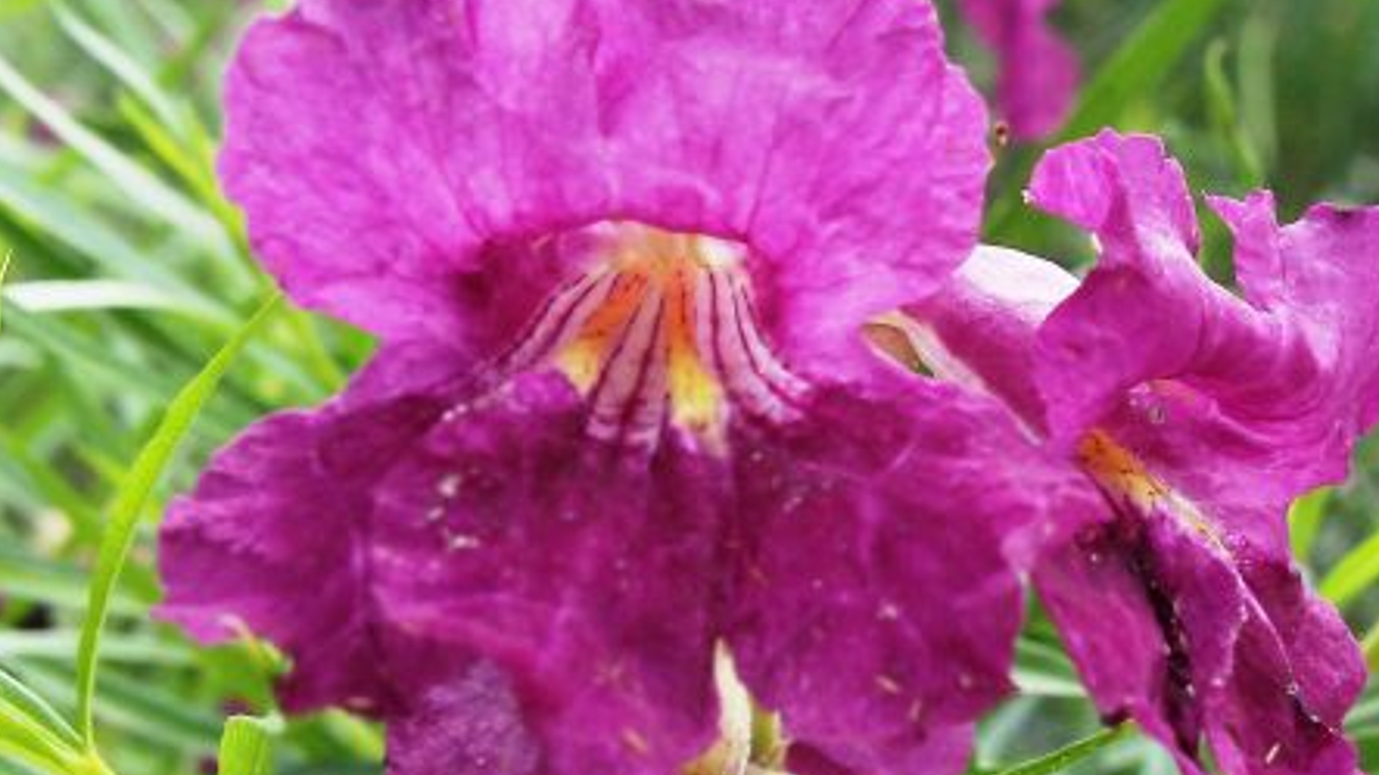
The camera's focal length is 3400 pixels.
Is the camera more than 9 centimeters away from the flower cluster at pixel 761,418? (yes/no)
yes
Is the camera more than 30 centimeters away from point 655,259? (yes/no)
no
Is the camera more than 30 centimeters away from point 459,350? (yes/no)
no
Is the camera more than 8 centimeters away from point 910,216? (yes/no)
yes
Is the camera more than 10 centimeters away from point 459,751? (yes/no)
yes
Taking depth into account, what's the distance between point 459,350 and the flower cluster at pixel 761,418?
roughly 0.6 inches
